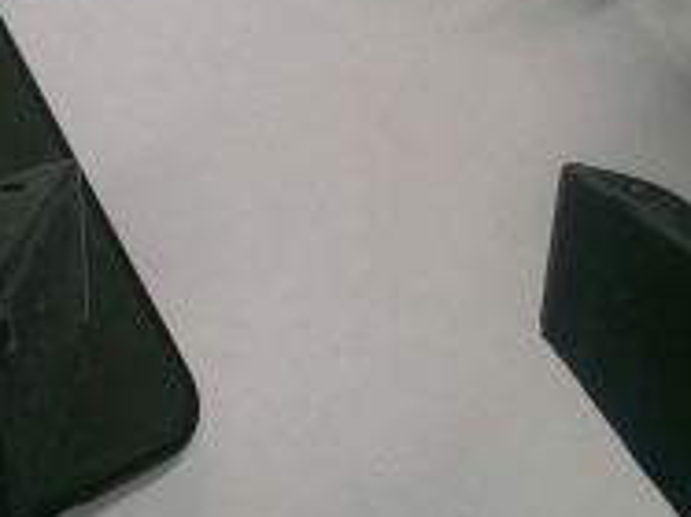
Measured from the camera, the spot at column 556, row 72 is 317 mm away.
The front-to-back separation from the spot at column 171, row 282 back to the spot at column 655, row 131 is 149 mm.
Looking at the spot at column 160, row 171 and the spot at column 493, row 304, the one further back is the spot at column 493, row 304.
Relative to the camera, the spot at column 674, row 227 sits at a depth of 88 mm.
